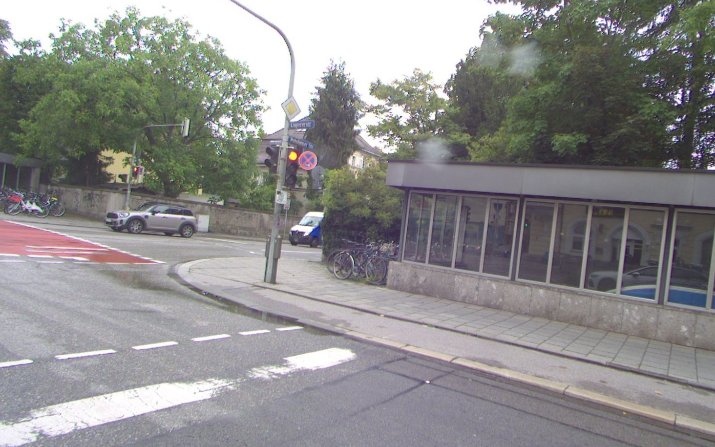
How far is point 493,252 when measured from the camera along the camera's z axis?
1448cm

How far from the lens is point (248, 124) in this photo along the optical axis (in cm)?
3604

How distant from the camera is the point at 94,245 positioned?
15.6 metres

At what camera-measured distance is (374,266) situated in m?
12.5

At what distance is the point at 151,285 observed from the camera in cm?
963

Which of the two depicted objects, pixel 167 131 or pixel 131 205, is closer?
pixel 131 205

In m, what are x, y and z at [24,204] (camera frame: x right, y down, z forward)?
(-16.35, -0.85, 25.39)

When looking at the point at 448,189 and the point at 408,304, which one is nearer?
the point at 408,304

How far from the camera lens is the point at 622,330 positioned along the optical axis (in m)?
8.76

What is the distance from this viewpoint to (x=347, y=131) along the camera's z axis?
4887 centimetres

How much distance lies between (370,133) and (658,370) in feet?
59.2

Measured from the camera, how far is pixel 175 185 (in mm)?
31407

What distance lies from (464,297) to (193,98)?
2531cm

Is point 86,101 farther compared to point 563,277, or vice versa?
point 86,101

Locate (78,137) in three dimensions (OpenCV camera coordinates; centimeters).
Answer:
(-1537, -456, 2835)

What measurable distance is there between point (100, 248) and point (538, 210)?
12.8 metres

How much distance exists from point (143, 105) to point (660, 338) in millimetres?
29261

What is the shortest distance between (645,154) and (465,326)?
751 centimetres

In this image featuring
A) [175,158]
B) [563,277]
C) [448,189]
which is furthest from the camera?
[175,158]

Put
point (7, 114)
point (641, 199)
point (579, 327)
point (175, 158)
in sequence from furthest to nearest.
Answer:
point (7, 114), point (175, 158), point (579, 327), point (641, 199)

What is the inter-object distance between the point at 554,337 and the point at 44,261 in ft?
34.5

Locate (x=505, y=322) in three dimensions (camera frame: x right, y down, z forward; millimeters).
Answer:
(2811, 1811, 8891)

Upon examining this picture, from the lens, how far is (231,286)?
1046 centimetres
